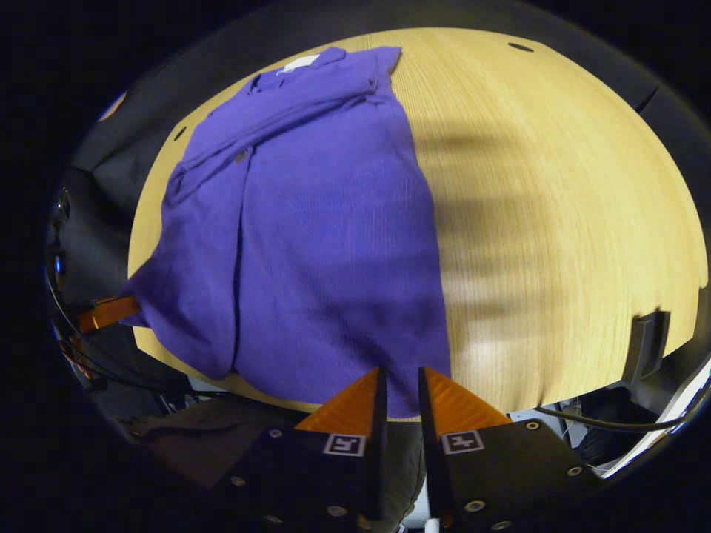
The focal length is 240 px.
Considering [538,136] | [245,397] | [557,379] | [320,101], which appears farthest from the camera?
[245,397]

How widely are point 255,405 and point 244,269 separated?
17.7cm

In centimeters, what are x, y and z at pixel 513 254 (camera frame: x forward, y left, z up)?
(14.3, -11.2, 1.1)

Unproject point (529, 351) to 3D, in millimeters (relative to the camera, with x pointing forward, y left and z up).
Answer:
(131, -127, -72)

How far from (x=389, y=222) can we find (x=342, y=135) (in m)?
0.11

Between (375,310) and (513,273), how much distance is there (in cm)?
10.5

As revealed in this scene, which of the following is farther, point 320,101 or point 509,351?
point 320,101

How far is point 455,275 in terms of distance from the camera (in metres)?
0.16

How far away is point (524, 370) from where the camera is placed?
0.428ft

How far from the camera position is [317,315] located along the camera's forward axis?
0.596 feet

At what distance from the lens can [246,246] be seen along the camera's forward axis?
21.2 cm

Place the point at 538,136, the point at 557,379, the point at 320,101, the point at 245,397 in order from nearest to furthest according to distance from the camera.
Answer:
the point at 557,379 → the point at 538,136 → the point at 320,101 → the point at 245,397

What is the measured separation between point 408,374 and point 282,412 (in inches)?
6.09

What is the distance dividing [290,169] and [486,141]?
0.591ft

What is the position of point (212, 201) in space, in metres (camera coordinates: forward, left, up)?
(0.236, 0.173, 0.086)

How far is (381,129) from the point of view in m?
0.18

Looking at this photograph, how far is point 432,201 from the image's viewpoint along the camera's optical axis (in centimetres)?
16.5

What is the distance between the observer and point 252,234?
210 millimetres

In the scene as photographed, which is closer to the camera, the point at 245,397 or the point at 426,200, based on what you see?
the point at 426,200

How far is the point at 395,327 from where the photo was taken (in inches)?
6.45

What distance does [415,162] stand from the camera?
0.17 meters
